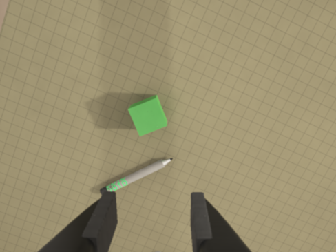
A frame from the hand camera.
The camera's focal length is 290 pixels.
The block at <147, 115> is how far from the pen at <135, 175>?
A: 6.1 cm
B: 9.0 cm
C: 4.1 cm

B: 9.0 cm

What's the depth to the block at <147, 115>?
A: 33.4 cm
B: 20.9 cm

A: 33.4 cm

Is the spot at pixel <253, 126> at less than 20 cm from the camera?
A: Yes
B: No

B: No

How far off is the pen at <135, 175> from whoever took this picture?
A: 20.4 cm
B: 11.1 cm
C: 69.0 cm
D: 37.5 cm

D: 37.5 cm

